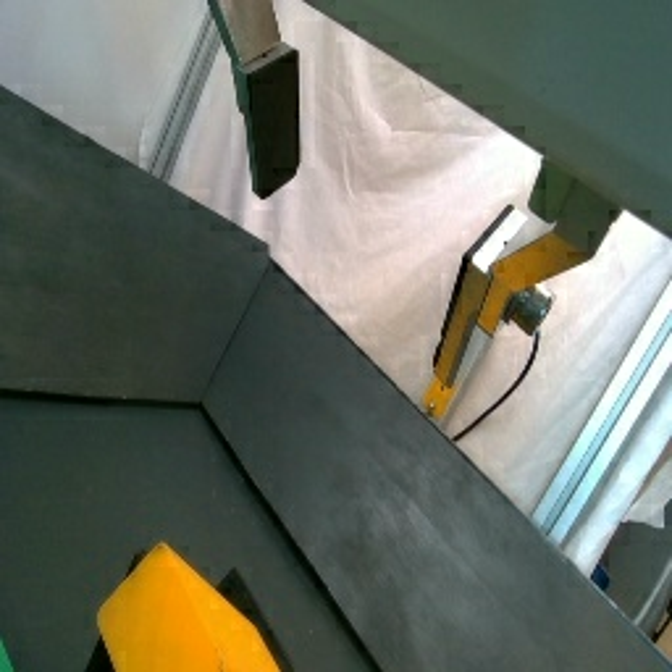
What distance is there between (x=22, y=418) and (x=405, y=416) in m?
0.39

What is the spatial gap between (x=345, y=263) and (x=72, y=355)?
445mm

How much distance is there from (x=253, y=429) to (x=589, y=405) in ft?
1.37

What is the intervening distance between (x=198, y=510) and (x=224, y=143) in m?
0.67

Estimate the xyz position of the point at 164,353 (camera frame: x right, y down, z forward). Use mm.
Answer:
(-192, 12, 480)

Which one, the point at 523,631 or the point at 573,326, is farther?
the point at 573,326

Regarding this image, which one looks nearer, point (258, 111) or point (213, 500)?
point (258, 111)

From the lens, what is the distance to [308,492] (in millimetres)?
458

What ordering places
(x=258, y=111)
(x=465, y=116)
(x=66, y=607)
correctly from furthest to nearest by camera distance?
(x=465, y=116) > (x=66, y=607) > (x=258, y=111)

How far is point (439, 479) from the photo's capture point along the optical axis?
0.47 m

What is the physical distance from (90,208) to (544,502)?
1.859 ft

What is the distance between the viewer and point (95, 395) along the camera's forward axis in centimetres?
40.7

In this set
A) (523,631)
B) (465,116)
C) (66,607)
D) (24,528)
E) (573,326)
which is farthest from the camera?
(465,116)

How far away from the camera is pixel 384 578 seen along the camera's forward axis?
16.20 inches

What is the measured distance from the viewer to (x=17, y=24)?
739 millimetres

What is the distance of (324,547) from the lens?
1.401ft

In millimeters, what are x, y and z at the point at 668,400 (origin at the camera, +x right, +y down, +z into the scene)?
(373, 51, 447)

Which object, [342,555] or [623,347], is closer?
[342,555]

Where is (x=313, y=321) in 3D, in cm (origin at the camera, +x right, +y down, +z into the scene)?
(-2.0, -1.9, 58.9)

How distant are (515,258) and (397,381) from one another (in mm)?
532

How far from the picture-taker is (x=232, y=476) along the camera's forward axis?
1.533 ft

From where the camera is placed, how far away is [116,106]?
0.90 m

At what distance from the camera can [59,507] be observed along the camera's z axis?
305mm
